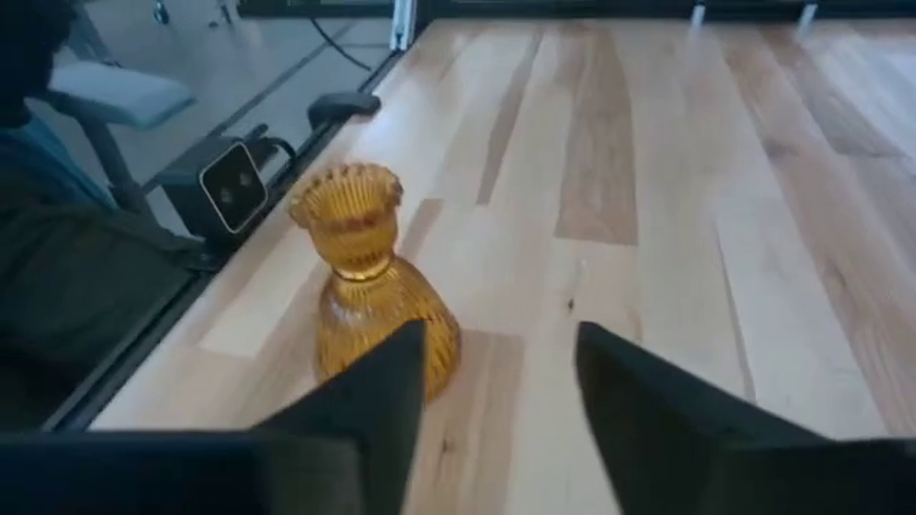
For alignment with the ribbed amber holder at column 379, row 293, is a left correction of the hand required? yes
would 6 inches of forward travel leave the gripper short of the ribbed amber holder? no
